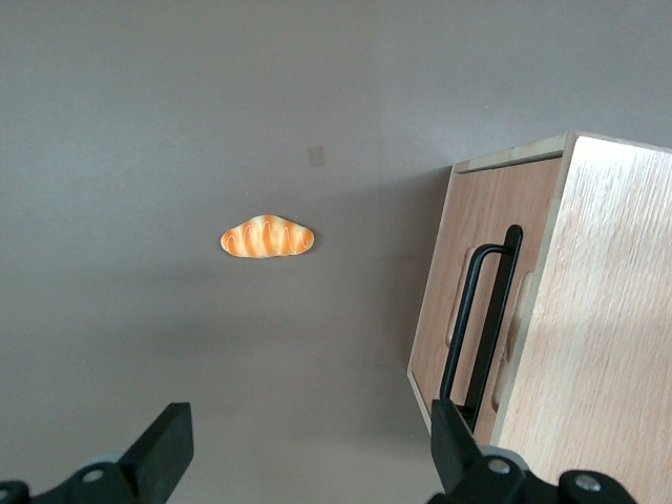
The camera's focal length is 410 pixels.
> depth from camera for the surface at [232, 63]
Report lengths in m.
0.593 m
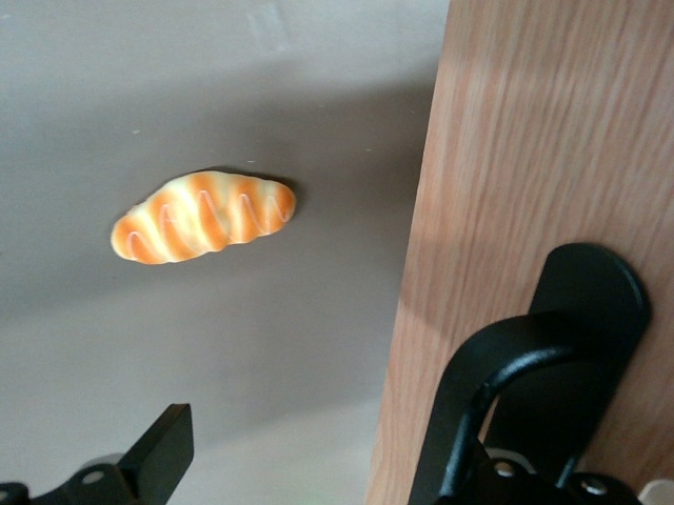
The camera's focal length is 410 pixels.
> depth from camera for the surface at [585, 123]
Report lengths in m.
0.112 m
